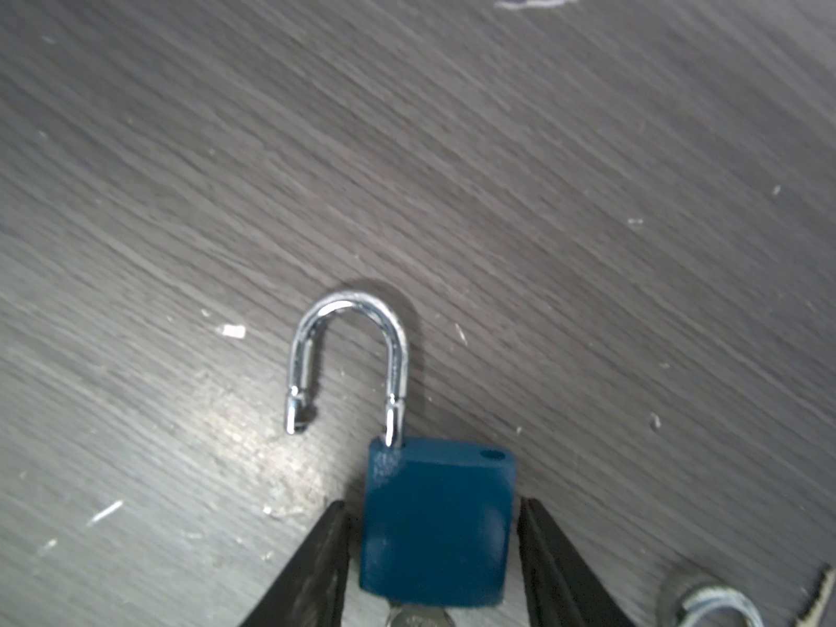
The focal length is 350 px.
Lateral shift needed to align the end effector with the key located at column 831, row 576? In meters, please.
0.120 to the right

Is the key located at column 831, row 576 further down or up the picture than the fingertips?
down

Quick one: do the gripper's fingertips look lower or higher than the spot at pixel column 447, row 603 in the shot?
higher

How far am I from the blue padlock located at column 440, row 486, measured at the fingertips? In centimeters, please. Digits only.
1.5

